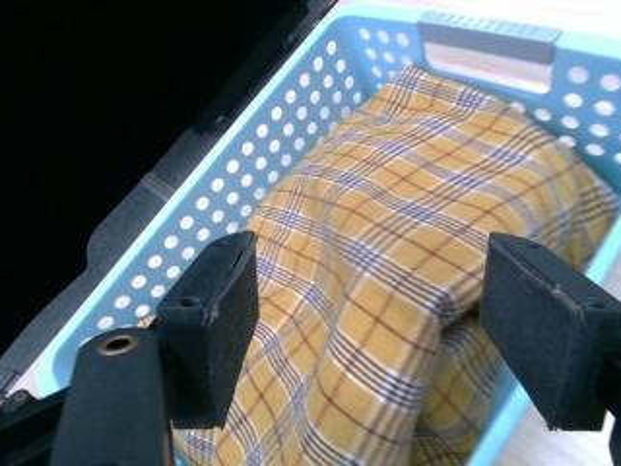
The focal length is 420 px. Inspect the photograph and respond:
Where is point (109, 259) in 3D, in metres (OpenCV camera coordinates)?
(-0.626, 0.082, 1.343)

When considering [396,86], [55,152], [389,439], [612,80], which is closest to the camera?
[389,439]

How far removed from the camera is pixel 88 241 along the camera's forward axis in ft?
4.289

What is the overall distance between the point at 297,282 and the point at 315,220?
0.110ft

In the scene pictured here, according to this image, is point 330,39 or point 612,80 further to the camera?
point 330,39

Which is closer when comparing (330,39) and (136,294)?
(136,294)

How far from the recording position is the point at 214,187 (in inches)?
10.67

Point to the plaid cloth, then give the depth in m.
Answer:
[385, 292], 0.144 m

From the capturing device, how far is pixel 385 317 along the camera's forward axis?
5.48 inches

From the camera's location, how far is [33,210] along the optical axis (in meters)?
1.155

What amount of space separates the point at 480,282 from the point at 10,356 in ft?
5.039

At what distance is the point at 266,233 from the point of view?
0.253 metres

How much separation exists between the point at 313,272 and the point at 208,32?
1.259 meters

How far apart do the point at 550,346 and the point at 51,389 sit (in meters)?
0.251

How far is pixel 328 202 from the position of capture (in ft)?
0.661

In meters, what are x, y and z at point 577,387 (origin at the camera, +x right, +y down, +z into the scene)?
(0.046, 0.026, 0.069)

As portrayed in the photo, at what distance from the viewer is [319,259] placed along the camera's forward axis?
212mm

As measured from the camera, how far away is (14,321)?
125.8 cm
